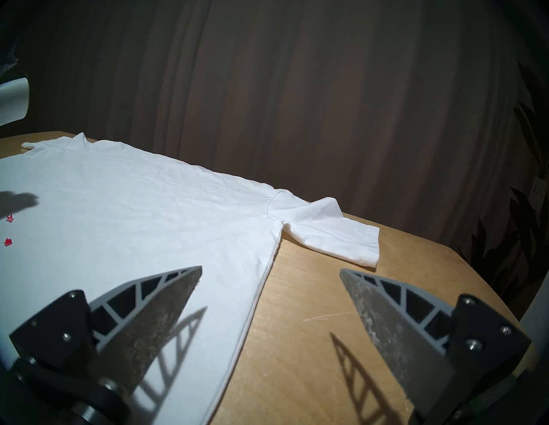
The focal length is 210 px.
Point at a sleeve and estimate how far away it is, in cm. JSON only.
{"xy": [325, 219], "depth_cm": 35.2}
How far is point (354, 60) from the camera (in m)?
0.81
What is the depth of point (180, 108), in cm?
102.0
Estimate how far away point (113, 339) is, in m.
0.05
